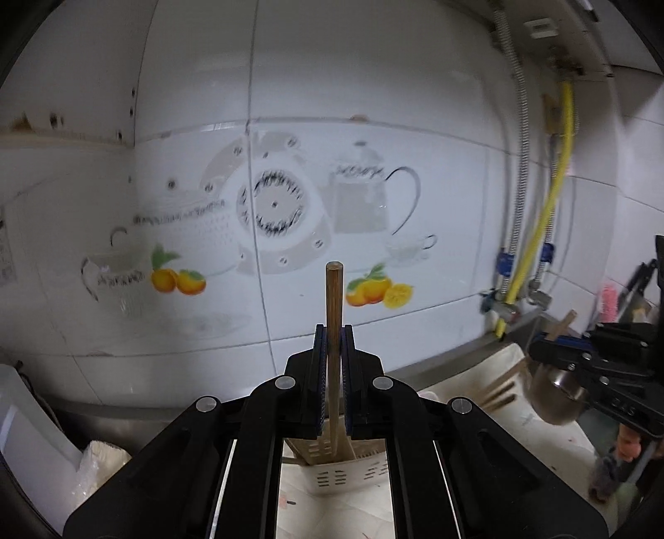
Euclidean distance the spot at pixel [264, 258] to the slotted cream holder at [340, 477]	0.285 m
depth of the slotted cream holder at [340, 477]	0.240 m
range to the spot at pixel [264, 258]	0.265 m
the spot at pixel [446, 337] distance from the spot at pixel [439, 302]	0.089 m
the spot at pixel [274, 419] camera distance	0.062 m
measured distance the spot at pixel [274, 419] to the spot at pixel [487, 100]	0.451 m
